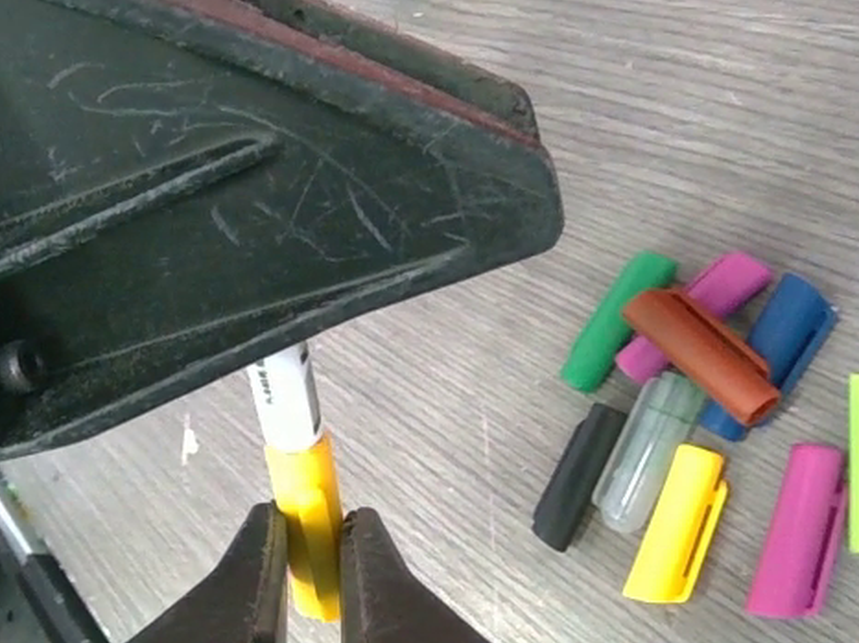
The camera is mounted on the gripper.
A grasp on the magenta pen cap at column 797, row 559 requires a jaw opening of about 0.6 in.
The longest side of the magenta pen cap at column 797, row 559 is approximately 1.6 in.
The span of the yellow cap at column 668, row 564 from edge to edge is 0.6 in.
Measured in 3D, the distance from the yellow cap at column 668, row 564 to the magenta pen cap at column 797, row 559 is 1.1 in.
